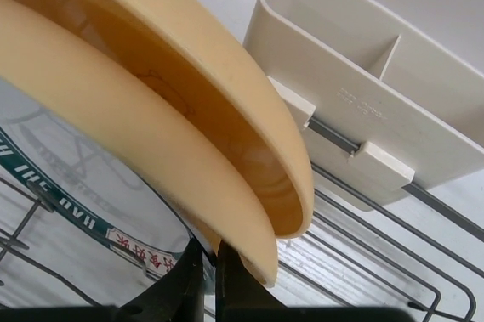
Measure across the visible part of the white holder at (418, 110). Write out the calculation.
True size ≈ 12.0 cm
Edges: (252, 20), (477, 170)
Apparent size = √((477 − 252)² + (170 − 20)²) = 270 px
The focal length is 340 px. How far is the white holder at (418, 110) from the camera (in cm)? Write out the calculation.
Depth = focal length × true size ÷ apparent size = 340 × 12.0 ÷ 270 = 15.1 cm
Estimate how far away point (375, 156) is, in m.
0.17
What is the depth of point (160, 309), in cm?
7.4
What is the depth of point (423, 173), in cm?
16.5
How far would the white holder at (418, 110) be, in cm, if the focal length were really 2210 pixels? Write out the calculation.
Depth = focal length × true size ÷ apparent size = 2210 × 12.0 ÷ 270 = 98.2 cm
